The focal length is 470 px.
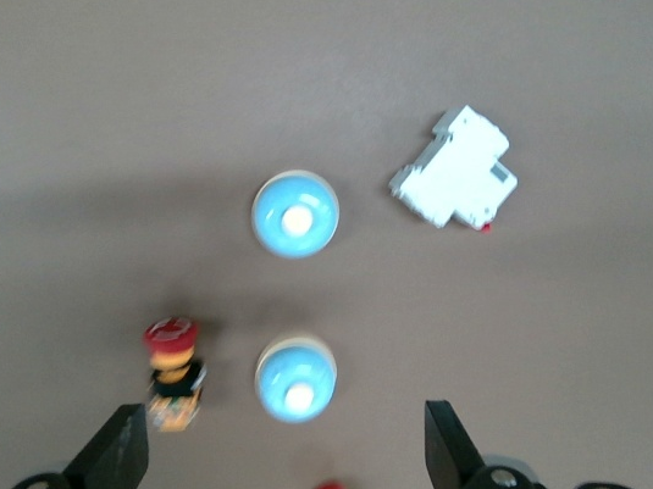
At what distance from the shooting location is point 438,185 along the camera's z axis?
0.332 metres

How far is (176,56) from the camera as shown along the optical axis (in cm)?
32.7

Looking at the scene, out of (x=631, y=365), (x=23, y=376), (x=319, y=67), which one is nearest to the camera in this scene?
(x=319, y=67)

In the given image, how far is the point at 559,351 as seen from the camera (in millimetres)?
408

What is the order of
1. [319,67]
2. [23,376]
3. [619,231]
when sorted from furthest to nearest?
1. [619,231]
2. [23,376]
3. [319,67]

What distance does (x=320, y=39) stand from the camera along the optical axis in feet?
1.099

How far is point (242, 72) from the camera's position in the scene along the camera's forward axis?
33.4 cm

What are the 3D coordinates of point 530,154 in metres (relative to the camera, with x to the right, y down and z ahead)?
(0.159, -0.070, 0.369)

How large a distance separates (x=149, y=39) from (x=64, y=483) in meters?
0.300

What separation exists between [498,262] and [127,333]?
300mm

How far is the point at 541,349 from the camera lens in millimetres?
406

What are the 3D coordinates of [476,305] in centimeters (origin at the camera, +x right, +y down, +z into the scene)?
(12.3, 5.0, 39.1)

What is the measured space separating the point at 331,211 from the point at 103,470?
0.782 feet

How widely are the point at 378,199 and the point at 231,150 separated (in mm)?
117

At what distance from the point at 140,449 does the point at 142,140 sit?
9.76 inches

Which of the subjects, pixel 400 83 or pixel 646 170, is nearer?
pixel 400 83

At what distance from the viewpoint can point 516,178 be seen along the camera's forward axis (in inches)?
14.65

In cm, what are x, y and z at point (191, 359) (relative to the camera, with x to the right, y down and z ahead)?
(-10.8, 9.1, 37.4)

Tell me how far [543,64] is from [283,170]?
0.212 m

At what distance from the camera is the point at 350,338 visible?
38.6cm

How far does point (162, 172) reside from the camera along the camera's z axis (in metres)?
0.343

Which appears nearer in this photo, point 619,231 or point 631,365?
point 619,231
